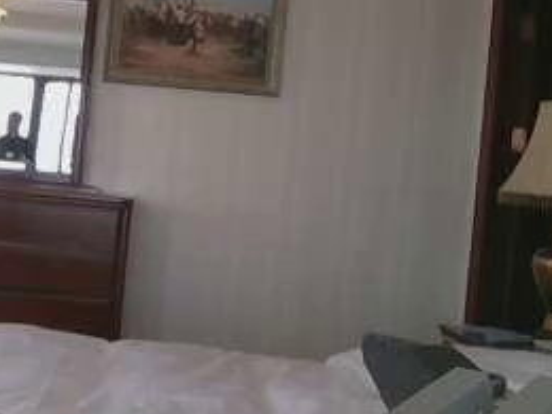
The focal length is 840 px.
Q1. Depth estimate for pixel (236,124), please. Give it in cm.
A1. about 367.9 centimetres

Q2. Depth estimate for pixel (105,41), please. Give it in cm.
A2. about 355.1 centimetres

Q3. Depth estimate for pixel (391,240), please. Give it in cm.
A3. about 382.3 centimetres

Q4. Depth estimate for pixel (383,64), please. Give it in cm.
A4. about 378.6 centimetres

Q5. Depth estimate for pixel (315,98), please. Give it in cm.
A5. about 373.7 centimetres

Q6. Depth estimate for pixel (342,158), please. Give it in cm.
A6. about 377.0 centimetres

